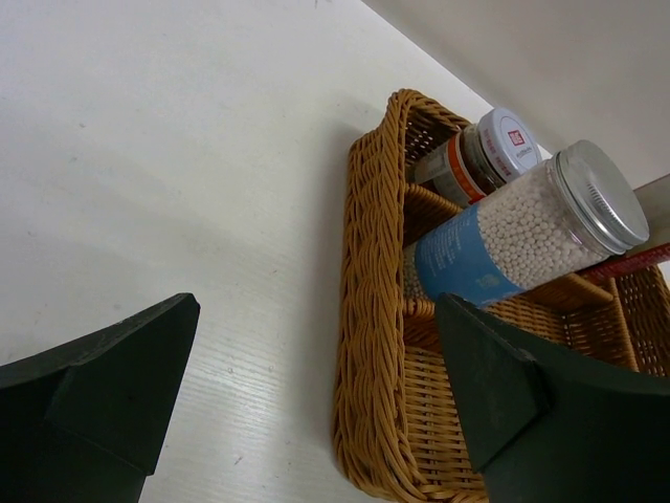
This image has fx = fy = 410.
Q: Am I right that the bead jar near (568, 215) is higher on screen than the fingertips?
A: yes
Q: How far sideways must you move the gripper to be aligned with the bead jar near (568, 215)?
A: 11.6 cm to the right
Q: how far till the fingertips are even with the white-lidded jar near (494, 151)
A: about 14.7 cm
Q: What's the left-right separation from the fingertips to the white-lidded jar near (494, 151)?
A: 11.7 cm to the right
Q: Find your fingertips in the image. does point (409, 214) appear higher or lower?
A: higher
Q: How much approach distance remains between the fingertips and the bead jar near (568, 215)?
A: about 5.2 cm
